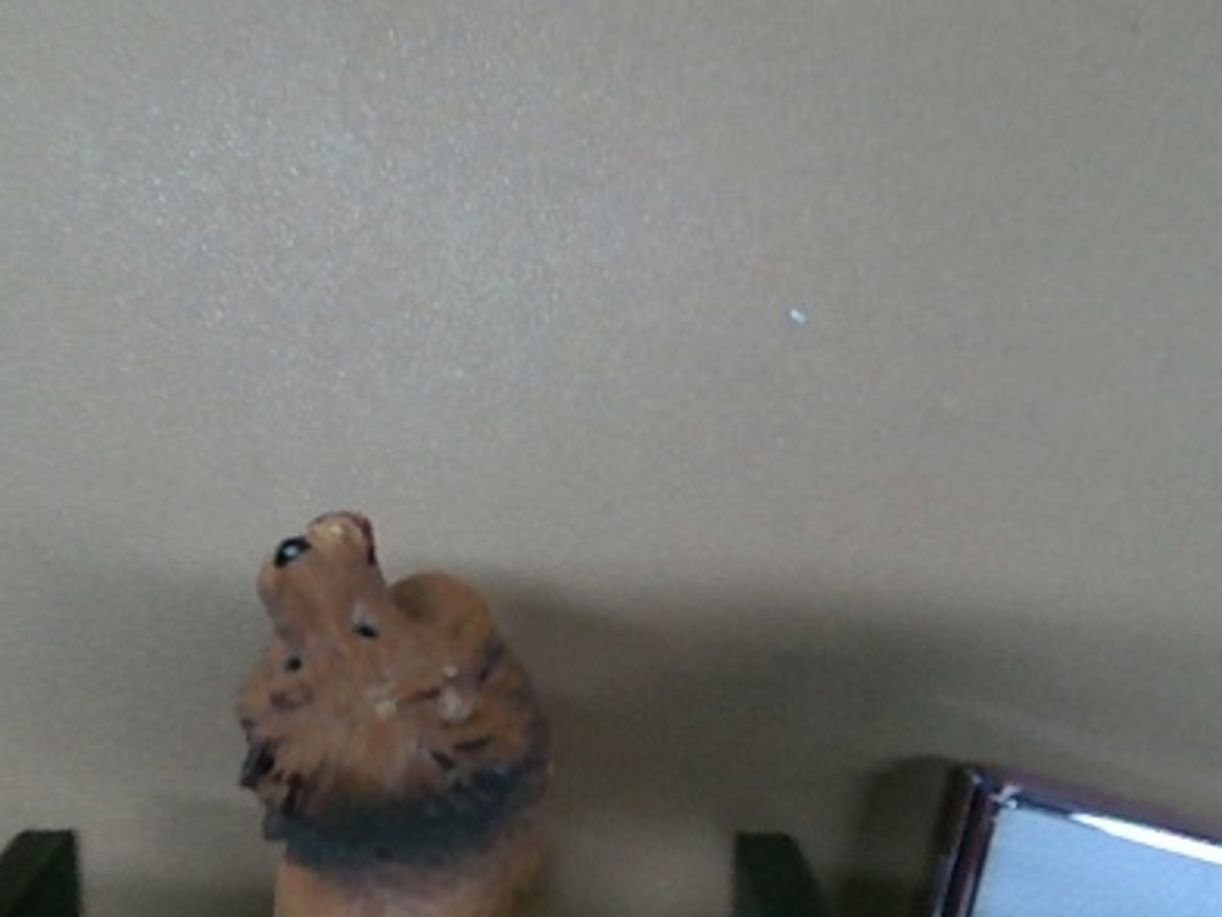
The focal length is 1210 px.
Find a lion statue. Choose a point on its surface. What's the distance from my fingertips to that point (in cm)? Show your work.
Where the fingertips would meet: pixel (407, 869), depth: about 16.4 cm
Lion statue: pixel (384, 853), depth: about 12.3 cm
Ahead = object depth - fingertip depth = 12.3 - 16.4 = -4.1 cm
Right of the fingertips: about 0.0 cm
Down from the fingertips: about -1.7 cm
Straight-line distance = sqrt(ahead^2 + right^2 + down^2) = sqrt((-4.1)^2 + 0.0^2 + (-1.7)^2) = 4.4 cm
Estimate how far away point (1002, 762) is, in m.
0.18
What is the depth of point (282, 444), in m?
0.19
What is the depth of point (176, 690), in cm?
18.7
